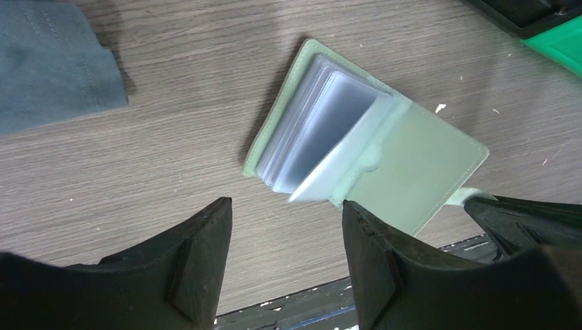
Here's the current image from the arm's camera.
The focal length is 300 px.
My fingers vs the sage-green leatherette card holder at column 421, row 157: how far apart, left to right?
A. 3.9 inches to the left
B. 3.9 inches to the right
B
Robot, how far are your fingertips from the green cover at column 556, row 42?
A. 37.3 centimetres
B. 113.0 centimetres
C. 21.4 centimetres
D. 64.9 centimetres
C
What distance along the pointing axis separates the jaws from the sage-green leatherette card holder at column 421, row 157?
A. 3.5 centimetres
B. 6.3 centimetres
B
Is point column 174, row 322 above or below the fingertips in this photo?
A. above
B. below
B
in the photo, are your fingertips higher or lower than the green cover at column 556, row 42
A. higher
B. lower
B
